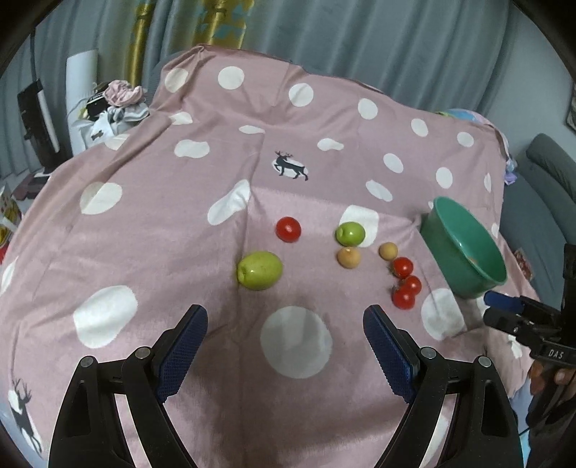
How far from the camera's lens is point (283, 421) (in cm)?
12.6

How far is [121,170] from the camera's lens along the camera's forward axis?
0.267m

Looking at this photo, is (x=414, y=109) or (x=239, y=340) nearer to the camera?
(x=239, y=340)

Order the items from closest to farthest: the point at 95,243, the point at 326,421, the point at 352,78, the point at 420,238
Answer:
the point at 326,421, the point at 95,243, the point at 420,238, the point at 352,78

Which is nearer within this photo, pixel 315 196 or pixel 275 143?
pixel 315 196

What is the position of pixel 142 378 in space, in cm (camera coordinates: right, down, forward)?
(-4.8, 4.4, 5.2)

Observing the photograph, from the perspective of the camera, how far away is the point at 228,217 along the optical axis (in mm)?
232

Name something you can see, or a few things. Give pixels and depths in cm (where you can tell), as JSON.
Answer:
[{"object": "cloth", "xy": [143, 223], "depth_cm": 22.3}, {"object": "grey sofa", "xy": [547, 179]}, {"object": "lone tomato", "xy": [288, 229], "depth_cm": 25.7}]

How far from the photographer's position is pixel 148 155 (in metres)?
0.308

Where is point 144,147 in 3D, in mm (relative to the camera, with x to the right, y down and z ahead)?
(-260, -182, 318)

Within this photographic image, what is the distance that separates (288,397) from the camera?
5.71 inches

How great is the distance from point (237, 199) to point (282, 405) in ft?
0.698

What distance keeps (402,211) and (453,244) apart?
0.172m

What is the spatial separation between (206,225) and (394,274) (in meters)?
0.251

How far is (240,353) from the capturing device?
0.509 feet

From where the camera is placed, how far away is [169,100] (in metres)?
0.407

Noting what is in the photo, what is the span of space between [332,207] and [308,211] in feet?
0.120

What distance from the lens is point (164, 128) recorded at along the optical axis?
1.237 feet
